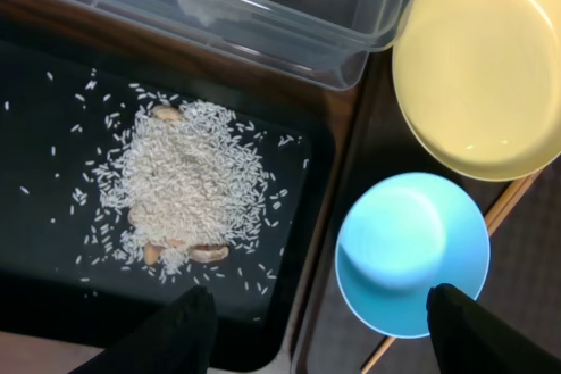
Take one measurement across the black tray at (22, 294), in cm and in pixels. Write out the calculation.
Real size ≈ 19.7 cm
Edge pixels: (68, 340), (148, 65)
Size in the image = sqrt((148 - 68)^2 + (340 - 65)^2) = 286 px
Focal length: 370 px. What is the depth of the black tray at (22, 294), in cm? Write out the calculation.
Distance from the camera = focal length * real size / size in the image = 370 * 19.7 / 286 = 25.5 cm
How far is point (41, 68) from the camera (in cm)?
26.1
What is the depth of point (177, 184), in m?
0.275
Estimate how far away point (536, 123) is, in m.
0.333
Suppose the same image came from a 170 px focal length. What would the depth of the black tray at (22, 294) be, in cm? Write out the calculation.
Distance from the camera = focal length * real size / size in the image = 170 * 19.7 / 286 = 11.7 cm
